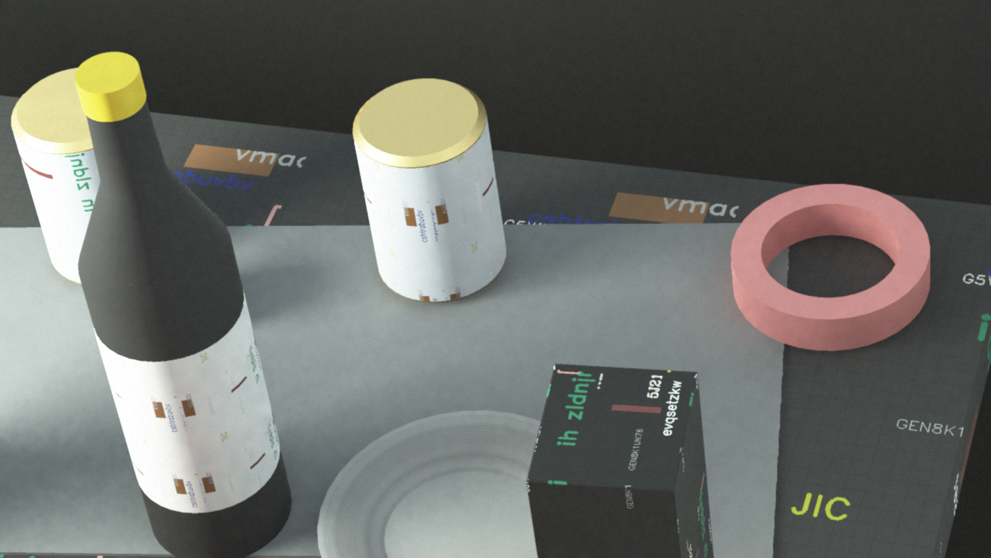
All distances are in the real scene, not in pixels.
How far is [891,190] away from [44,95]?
0.66 m

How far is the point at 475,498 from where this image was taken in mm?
1502

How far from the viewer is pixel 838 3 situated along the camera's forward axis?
1901 millimetres

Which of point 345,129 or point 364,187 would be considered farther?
point 345,129

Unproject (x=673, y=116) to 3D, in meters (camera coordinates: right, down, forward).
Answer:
(0.125, -0.114, 2.013)

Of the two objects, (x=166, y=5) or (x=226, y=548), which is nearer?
(x=226, y=548)

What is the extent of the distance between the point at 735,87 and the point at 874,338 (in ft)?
1.49

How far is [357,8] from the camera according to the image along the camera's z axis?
6.651ft

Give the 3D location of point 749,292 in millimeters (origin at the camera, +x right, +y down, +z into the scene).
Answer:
(139, 7, 1563)

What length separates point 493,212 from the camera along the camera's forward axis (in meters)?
1.60

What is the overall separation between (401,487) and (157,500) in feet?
0.42

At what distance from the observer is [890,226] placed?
5.212ft

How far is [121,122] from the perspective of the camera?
4.329ft

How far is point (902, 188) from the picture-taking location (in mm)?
1998

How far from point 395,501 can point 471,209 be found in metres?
0.18

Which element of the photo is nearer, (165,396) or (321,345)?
(165,396)

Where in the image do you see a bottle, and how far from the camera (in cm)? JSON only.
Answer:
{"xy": [175, 336], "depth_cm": 138.2}

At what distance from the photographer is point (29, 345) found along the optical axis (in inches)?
64.19
